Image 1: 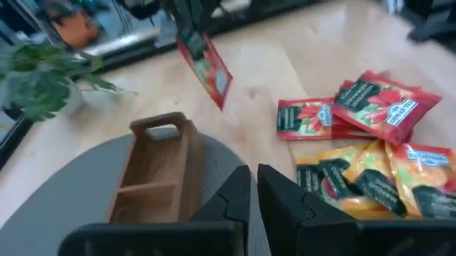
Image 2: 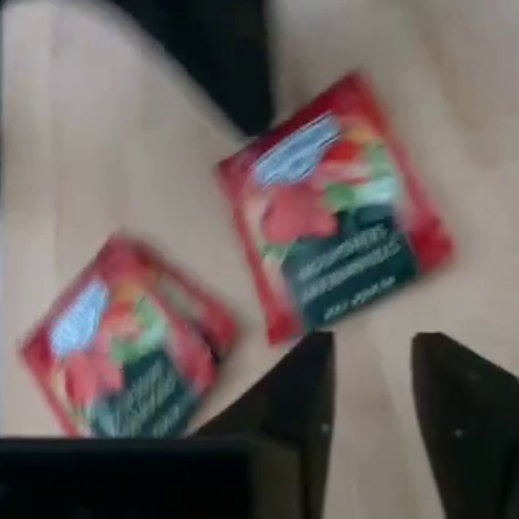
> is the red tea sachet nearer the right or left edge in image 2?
right
